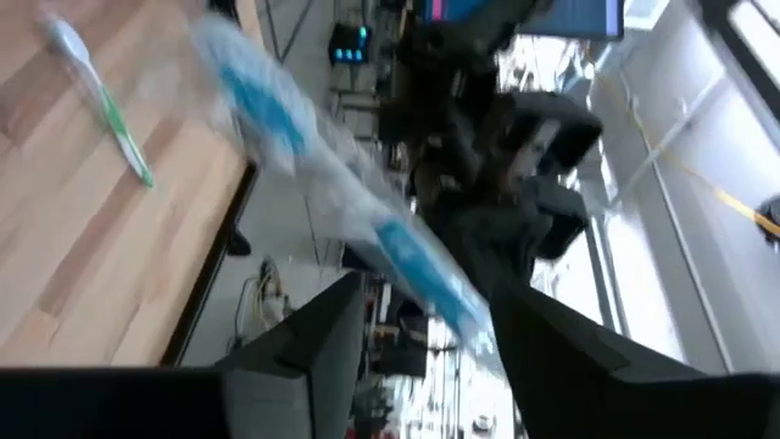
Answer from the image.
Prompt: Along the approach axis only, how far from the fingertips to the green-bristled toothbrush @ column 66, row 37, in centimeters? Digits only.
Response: 24.6

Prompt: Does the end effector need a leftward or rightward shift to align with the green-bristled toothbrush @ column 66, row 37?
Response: left

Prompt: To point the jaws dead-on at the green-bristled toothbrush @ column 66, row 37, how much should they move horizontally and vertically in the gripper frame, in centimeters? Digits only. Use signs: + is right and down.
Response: [-26.8, -8.3]

